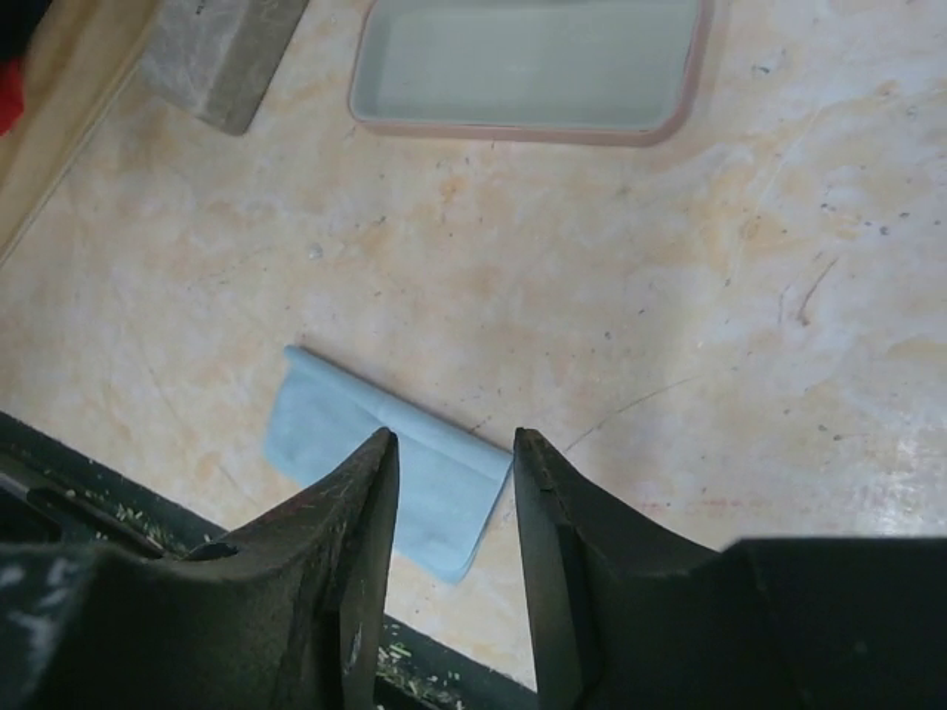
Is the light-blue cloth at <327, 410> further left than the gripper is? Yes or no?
yes
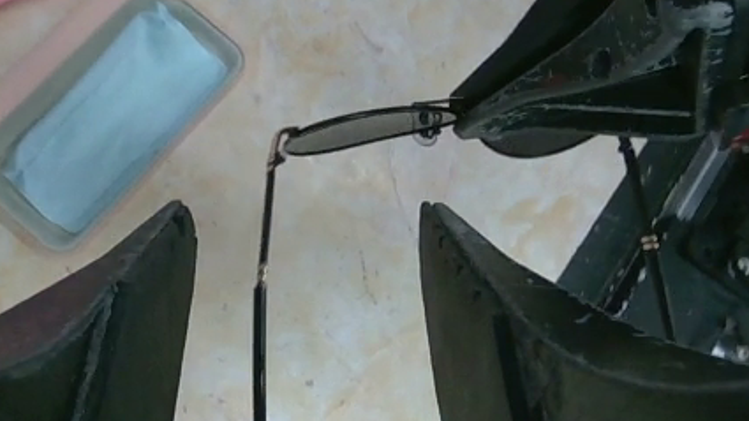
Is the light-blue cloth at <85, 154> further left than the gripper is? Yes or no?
yes
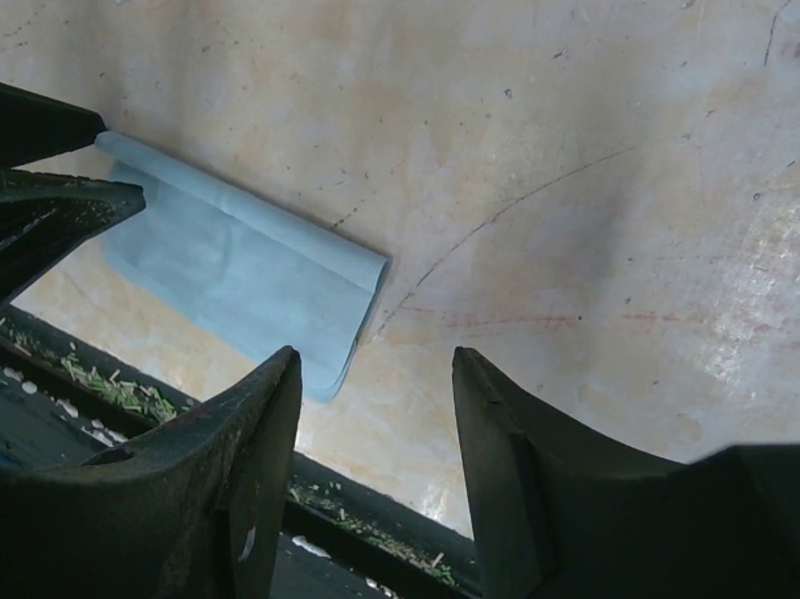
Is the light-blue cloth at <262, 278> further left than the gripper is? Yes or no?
yes
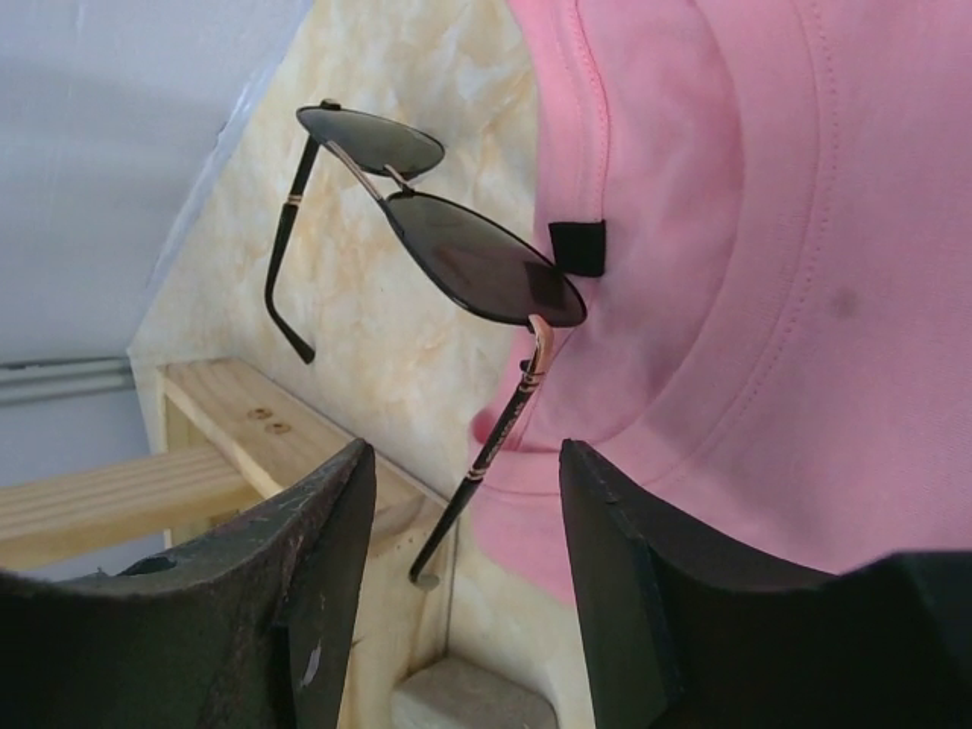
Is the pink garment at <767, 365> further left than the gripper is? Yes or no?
no
